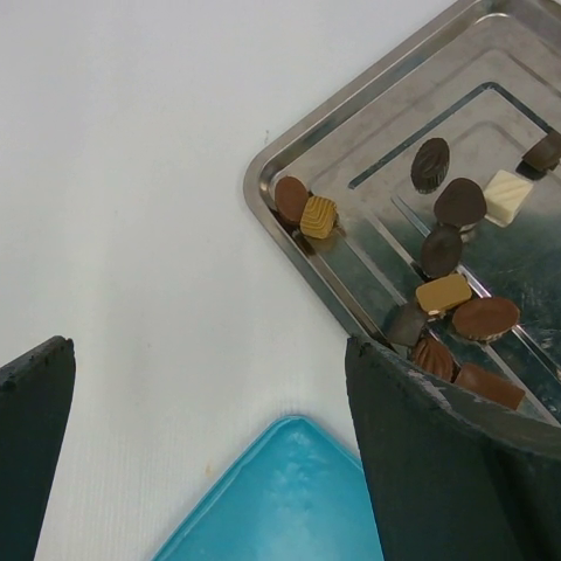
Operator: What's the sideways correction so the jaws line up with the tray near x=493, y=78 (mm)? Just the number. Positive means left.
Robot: -206
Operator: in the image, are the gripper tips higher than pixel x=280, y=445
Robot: yes
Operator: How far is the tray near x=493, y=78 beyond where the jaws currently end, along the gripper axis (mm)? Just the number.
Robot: 262
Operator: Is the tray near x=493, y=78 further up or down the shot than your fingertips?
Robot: up
